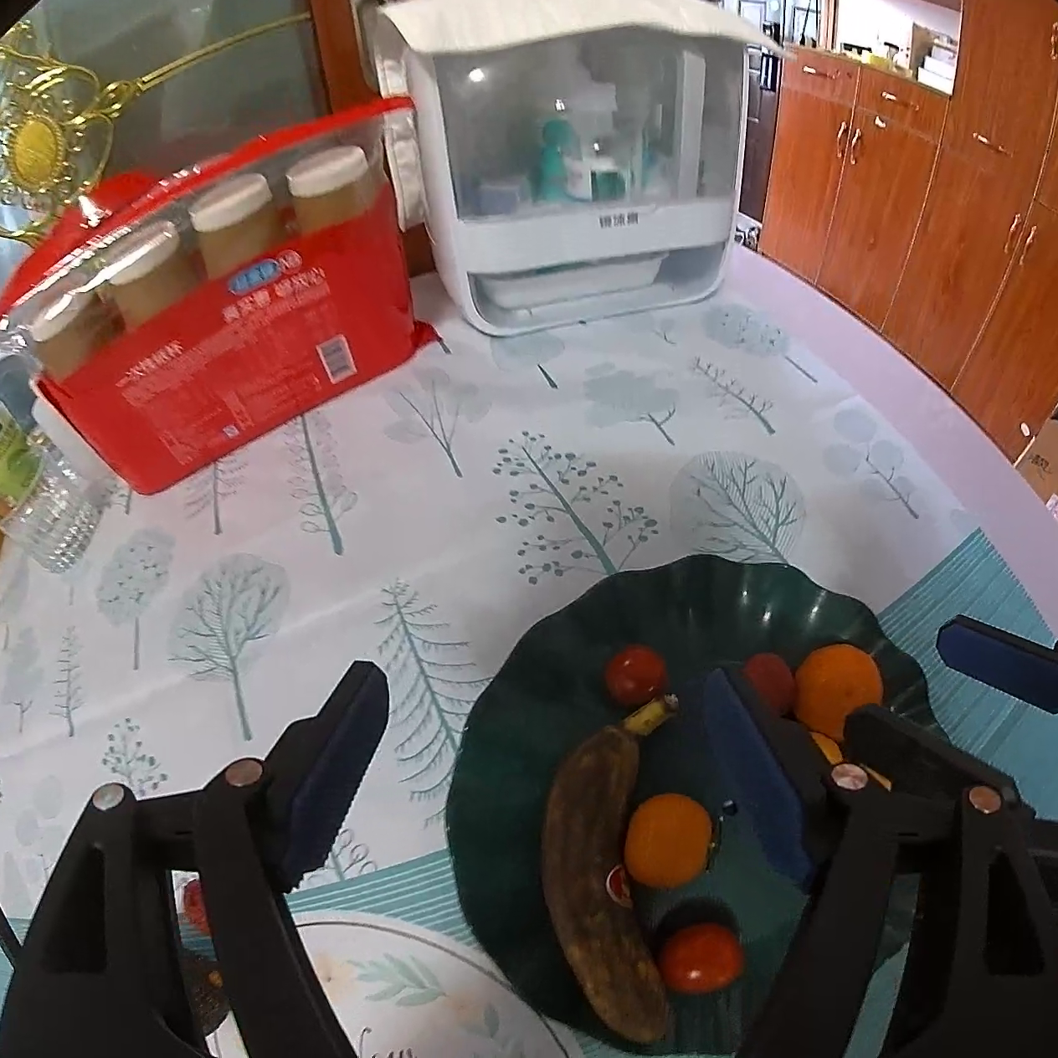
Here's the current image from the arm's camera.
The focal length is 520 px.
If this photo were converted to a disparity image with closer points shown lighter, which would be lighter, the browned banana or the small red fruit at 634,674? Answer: The browned banana.
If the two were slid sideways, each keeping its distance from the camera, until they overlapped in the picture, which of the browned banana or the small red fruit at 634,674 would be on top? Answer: The browned banana.
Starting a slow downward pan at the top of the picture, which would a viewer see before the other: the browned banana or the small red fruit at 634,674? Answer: The small red fruit.
